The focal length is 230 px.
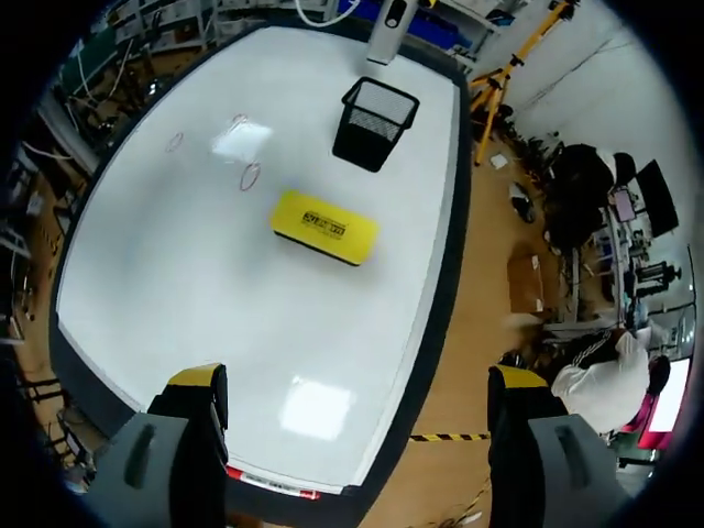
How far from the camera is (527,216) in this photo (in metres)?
1.48

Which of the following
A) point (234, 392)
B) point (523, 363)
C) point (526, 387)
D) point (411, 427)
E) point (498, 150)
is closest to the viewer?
point (526, 387)

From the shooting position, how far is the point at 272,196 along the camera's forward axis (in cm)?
25.8

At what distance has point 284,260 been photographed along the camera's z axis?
24.8 centimetres

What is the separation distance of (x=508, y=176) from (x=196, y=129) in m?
2.13

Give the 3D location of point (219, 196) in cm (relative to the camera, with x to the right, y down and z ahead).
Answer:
(-17.1, -9.0, 24.1)

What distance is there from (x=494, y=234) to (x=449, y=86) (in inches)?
47.37

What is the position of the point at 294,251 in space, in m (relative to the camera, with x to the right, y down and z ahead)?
(-0.071, -0.020, 0.252)

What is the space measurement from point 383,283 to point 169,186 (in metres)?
0.32

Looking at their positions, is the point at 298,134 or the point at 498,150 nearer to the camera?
the point at 298,134

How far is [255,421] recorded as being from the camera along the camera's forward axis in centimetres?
20.3

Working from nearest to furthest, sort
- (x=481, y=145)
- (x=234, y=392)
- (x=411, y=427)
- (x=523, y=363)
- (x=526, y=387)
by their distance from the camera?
(x=526, y=387) < (x=234, y=392) < (x=411, y=427) < (x=523, y=363) < (x=481, y=145)

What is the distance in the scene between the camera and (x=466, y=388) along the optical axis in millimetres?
1114

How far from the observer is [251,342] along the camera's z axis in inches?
8.74

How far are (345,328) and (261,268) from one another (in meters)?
0.11

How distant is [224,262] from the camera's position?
0.23m

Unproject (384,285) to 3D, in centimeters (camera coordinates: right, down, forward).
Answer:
(3.1, 1.9, 27.0)

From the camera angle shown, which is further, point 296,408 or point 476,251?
point 476,251

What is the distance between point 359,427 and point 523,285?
1416 millimetres

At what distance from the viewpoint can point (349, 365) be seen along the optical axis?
242 mm

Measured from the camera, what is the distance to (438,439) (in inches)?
39.66

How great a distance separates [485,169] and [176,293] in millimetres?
1954

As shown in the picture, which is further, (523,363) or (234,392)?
(523,363)
